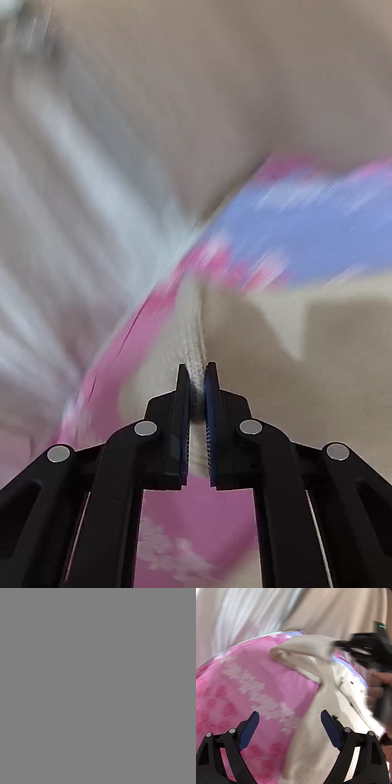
Query: What is the depth value of the pink floral bedspread at (247, 684), in inches? Leave out the unit.
Result: 8.6
Query: How far back from the lens is point (327, 641), in inches? Leave out the unit.
Result: 7.9
Query: Order point (320, 611) and point (274, 674) by distance to the camera: which is closest?
Result: point (274, 674)
Query: For point (357, 718) and point (344, 669), whose distance to the camera is larger?
Result: point (344, 669)
Query: Which is more close to camera, point (352, 647) or point (289, 732)?
Result: point (352, 647)
Query: If you stretched a string from point (320, 611) straight to the pink floral bedspread at (247, 684), how long would it be, in inches? Leave out the unit.
Result: 20.3
